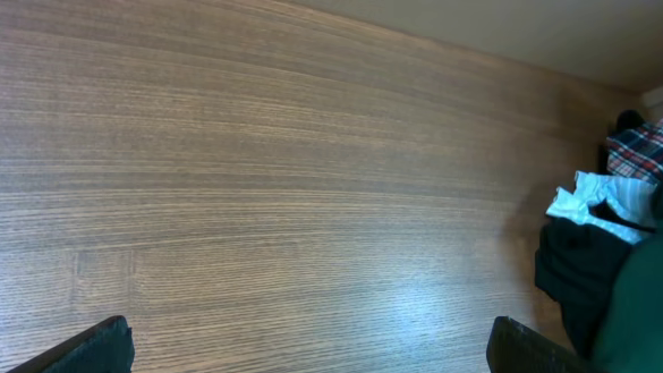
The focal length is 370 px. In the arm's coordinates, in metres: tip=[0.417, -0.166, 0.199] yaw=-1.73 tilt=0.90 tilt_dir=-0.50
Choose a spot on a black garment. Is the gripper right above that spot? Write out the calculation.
Black garment: at (580, 255)
Spot straight below the gripper: (201, 342)
Error right in the picture ≈ 0.407 m
Error up in the picture ≈ 0.100 m
Picture right, in the arm's axes = (cos(yaw), sin(yaw)) = (cos(-1.73), sin(-1.73)) = (-0.159, -0.987)
Picture up, in the arm's axes = (-sin(yaw), cos(yaw)) = (0.987, -0.159)
Move = error right × picture right + error up × picture up = 0.407 × (-0.159, -0.987) + 0.100 × (0.987, -0.159) = (0.034, -0.418) m
Goal = tip + move = (0.417, -0.166) + (0.034, -0.418) = (0.451, -0.584) m
Length of the move = √(0.034² + (-0.418)²) = 0.419 m
Lined up (within 0.02 m)? 0.419 ≥ 0.02, so no
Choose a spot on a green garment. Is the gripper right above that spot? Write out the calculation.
Green garment: at (634, 350)
Spot straight below the gripper: (201, 342)
Error right in the picture ≈ 0.424 m
Error up in the picture ≈ -0.002 m
Picture right, in the arm's axes = (cos(yaw), sin(yaw)) = (cos(-1.73), sin(-1.73)) = (-0.159, -0.987)
Picture up, in the arm's axes = (-sin(yaw), cos(yaw)) = (0.987, -0.159)
Move = error right × picture right + error up × picture up = 0.424 × (-0.159, -0.987) + (-0.002) × (0.987, -0.159) = (-0.069, -0.418) m
Goal = tip + move = (0.417, -0.166) + (-0.069, -0.418) = (0.348, -0.584) m
Length of the move = √((-0.069)² + (-0.418)²) = 0.424 m
Lined up (within 0.02 m)? 0.424 ≥ 0.02, so no
